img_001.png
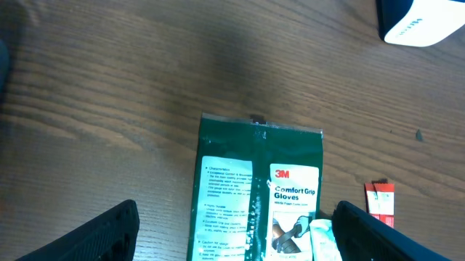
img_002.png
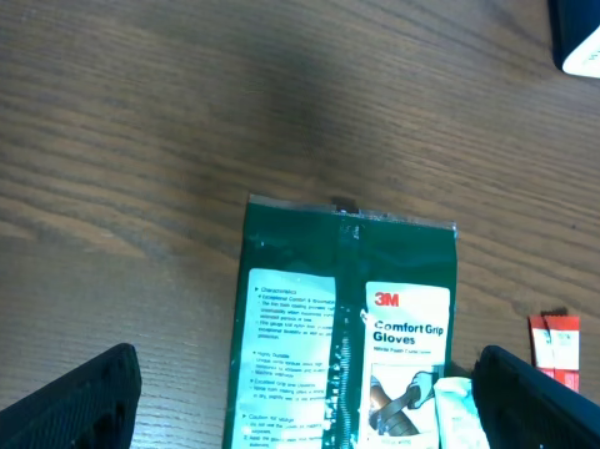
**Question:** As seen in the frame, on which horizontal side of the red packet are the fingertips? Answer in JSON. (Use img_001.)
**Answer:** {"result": "left"}

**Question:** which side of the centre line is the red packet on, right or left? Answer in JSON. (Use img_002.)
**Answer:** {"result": "right"}

